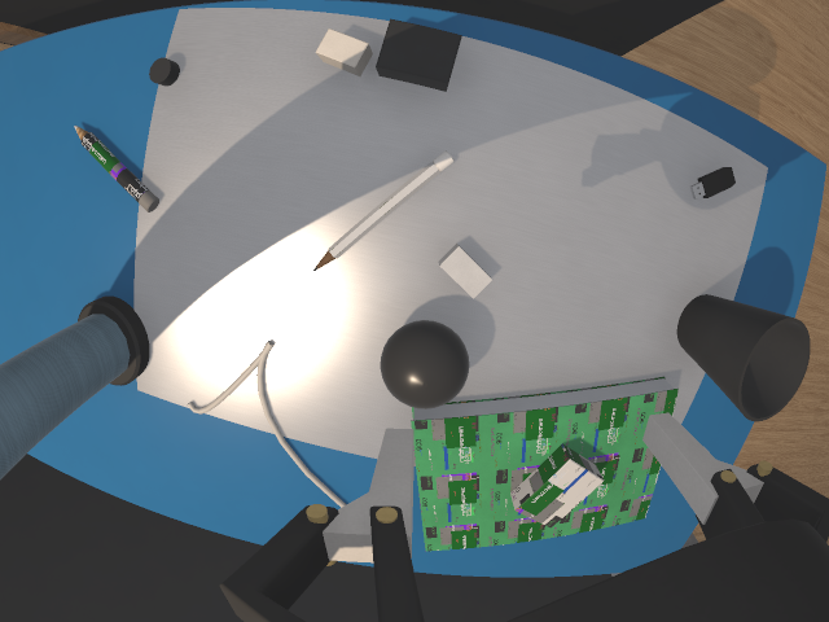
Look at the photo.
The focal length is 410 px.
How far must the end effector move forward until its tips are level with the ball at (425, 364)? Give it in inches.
Something like 6.0in.

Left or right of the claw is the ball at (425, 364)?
Hmm, left.

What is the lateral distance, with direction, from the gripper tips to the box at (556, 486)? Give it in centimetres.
8.3cm right, approximately.

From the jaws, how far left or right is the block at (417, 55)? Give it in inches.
1.5in left, approximately.

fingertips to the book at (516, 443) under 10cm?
Nope.

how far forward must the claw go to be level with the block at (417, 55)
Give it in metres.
0.190m from the fingertips.

